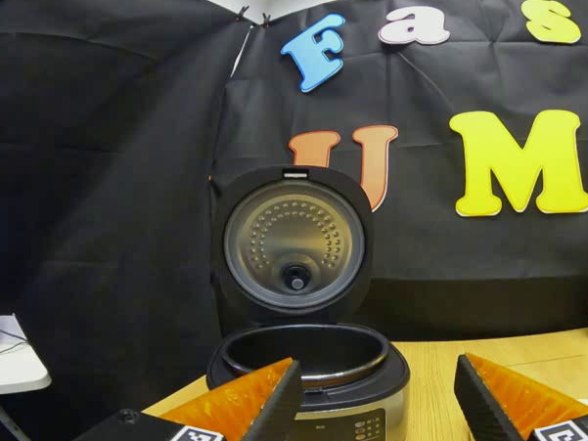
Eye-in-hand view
Operator: Check which of the open rice cooker located at (309,366) and the surface at (548,159) is farther from the camera.
Robot: surface at (548,159)
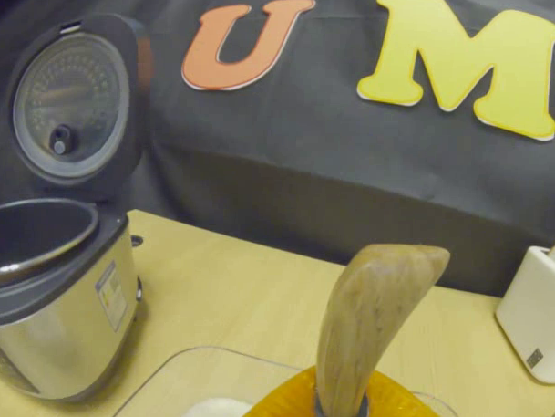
Operator: Check which of the table located at (231,295) and the wooden spoon located at (366,313) is farther from the camera.
Robot: table
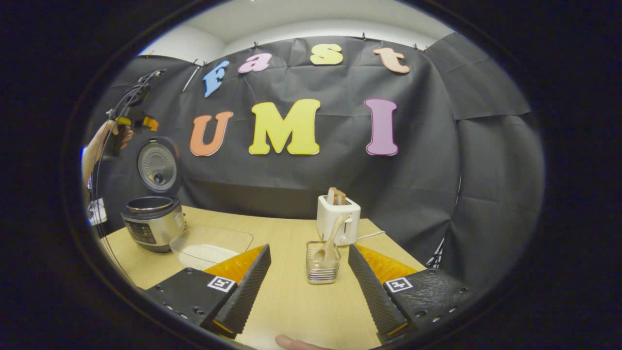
Operator: Check which of the wooden spoon located at (333,236) and the surface at (217,138) is farther from the camera.
Robot: surface at (217,138)
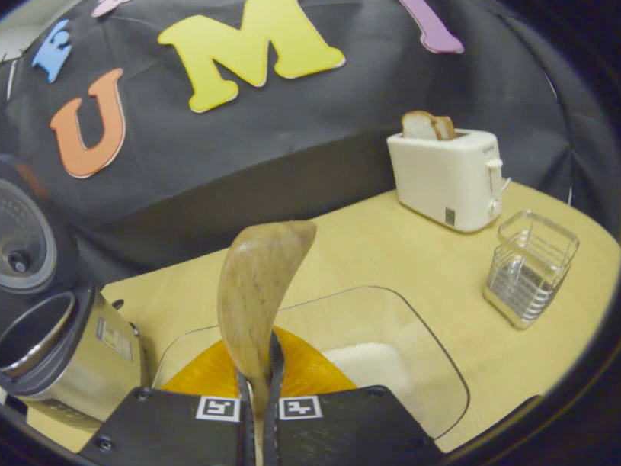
Operator: Check which of the wooden spoon located at (258,288) and the white toaster located at (449,178) is farther from the camera.
Robot: white toaster
